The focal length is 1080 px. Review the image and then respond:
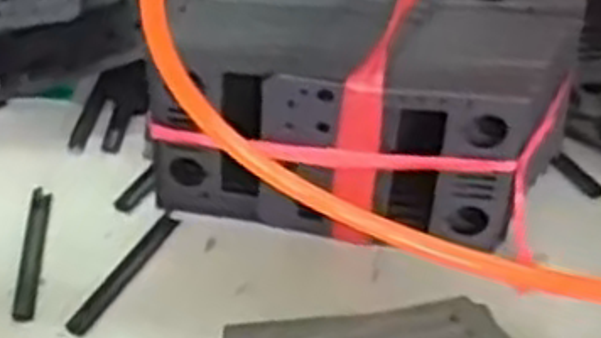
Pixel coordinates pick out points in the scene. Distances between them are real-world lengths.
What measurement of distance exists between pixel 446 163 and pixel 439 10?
0.13 m

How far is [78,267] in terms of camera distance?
2.737 ft

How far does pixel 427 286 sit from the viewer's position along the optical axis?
2.757 ft

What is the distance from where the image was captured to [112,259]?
84.5 cm

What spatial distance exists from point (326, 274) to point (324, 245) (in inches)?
1.10

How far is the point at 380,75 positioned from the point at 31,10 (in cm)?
36.6

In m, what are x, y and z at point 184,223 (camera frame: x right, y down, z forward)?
(-0.094, 0.045, 0.879)

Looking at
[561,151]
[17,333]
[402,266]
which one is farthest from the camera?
[561,151]

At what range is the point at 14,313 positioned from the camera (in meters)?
0.78

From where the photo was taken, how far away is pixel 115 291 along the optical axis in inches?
32.27

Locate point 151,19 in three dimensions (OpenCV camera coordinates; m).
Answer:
(-0.055, -0.055, 0.395)

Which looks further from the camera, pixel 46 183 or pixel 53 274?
pixel 46 183

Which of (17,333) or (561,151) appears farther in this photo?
(561,151)

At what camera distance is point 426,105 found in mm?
789

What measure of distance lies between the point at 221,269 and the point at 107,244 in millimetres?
96

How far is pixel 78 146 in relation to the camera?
958 millimetres

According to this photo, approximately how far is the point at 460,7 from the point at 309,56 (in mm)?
145

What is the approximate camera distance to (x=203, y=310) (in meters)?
0.81

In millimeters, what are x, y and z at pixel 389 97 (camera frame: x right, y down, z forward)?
(63, -52, 795)

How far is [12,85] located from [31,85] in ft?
0.06

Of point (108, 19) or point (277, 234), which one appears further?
point (108, 19)

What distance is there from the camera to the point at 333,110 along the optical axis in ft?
2.63

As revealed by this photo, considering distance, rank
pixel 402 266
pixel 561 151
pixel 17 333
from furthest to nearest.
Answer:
pixel 561 151 > pixel 402 266 > pixel 17 333
